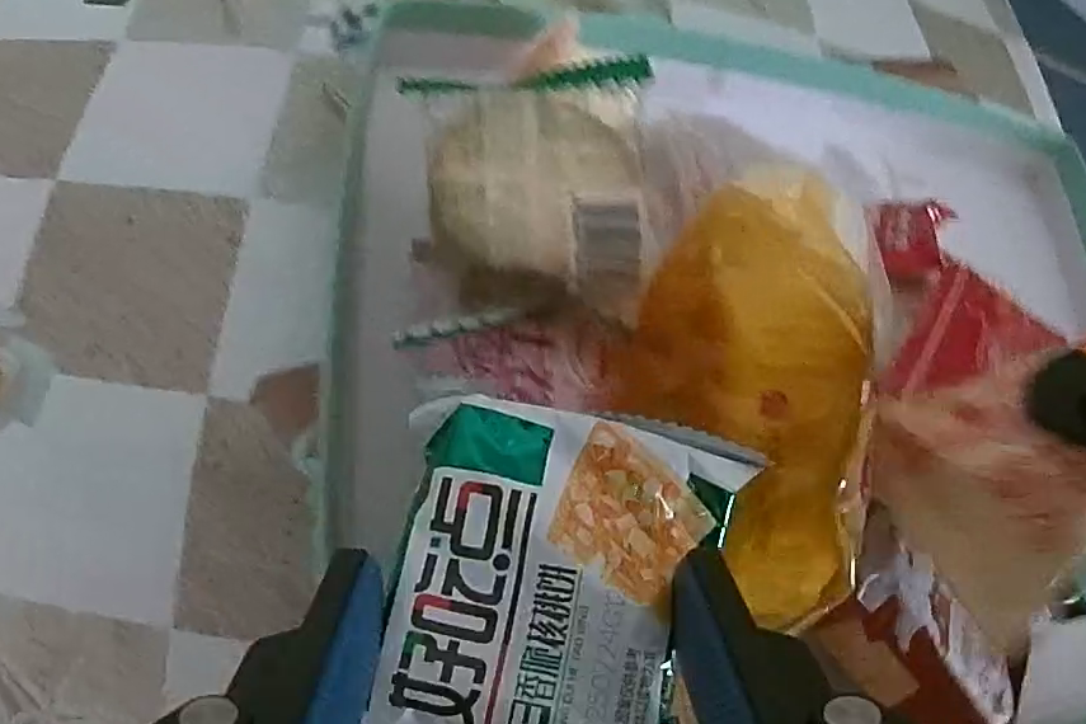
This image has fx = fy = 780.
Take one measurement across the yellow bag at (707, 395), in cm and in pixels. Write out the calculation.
Real size ≈ 5.7 cm
Endpoints: (606, 387), (870, 408)
Apparent size = √((870 - 606)² + (408 - 387)²) = 265 px
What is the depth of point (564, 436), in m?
0.126
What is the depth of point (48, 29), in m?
0.224
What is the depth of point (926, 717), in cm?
16.2
